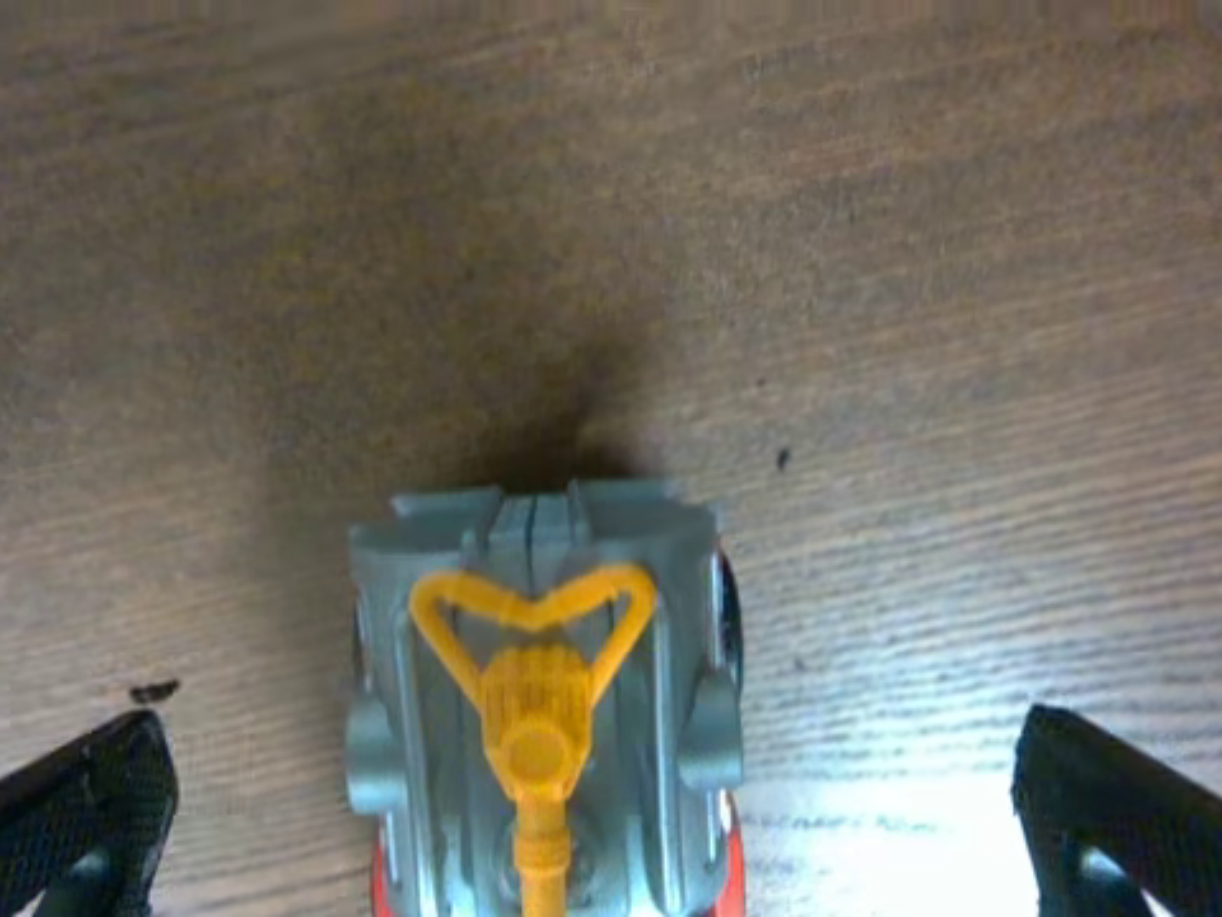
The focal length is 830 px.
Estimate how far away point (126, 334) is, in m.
0.154
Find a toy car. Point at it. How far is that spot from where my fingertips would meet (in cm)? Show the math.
Where the fingertips would meet: at (571, 759), depth: about 9.5 cm
Toy car: at (548, 760), depth: about 8.2 cm
Forward = object depth - fingertip depth = 8.2 - 9.5 = -1.3 cm
Right of the fingertips: about -0.2 cm
Down from the fingertips: about -0.4 cm
Distance = sqrt(forward^2 + right^2 + down^2) = sqrt((-1.3)^2 + (-0.2)^2 + (-0.4)^2) = 1.4 cm
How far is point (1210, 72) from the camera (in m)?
0.152
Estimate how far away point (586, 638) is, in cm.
8.6
